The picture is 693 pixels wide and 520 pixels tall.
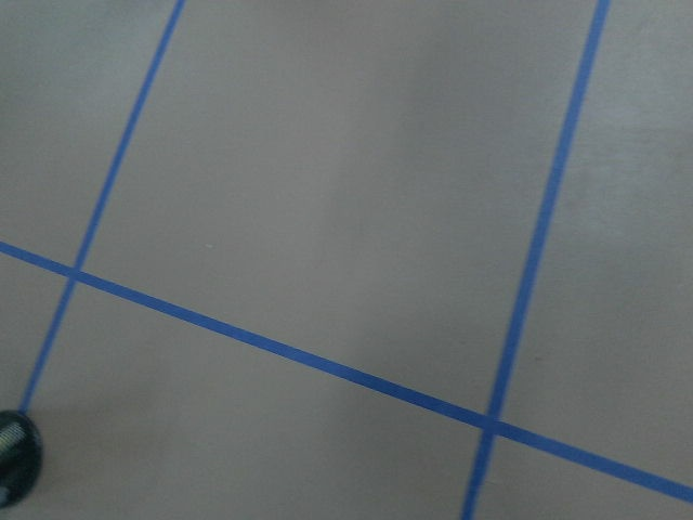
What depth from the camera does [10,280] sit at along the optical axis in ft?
1.694

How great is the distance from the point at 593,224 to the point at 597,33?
0.164 meters

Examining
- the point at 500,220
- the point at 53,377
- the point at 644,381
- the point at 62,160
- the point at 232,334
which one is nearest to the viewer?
the point at 644,381

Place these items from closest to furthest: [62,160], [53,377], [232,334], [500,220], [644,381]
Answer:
[644,381] < [500,220] < [232,334] < [53,377] < [62,160]

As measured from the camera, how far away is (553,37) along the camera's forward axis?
418mm

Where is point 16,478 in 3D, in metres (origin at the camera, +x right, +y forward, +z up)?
(-0.297, 0.448, -0.198)

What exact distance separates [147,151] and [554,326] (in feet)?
1.352

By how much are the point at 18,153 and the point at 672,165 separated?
0.635m

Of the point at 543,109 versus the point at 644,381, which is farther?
the point at 543,109

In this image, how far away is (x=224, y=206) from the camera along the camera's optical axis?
0.467 meters

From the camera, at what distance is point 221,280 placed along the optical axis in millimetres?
451

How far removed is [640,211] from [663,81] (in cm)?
10.7

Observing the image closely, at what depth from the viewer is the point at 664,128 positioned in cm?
38.0

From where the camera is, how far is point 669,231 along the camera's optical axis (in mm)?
364

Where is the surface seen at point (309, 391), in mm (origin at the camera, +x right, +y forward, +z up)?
(-31, 409, -109)

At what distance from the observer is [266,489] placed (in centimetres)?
40.1

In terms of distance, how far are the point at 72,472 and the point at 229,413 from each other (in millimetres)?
165

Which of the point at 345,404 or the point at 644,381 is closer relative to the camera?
the point at 644,381

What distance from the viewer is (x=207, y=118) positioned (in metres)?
0.494

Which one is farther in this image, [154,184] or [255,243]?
[154,184]

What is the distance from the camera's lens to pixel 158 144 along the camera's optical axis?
19.80 inches

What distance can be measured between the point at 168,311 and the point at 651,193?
16.24 inches

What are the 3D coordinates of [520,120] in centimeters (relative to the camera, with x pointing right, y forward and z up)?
(14.3, 41.1, 11.3)
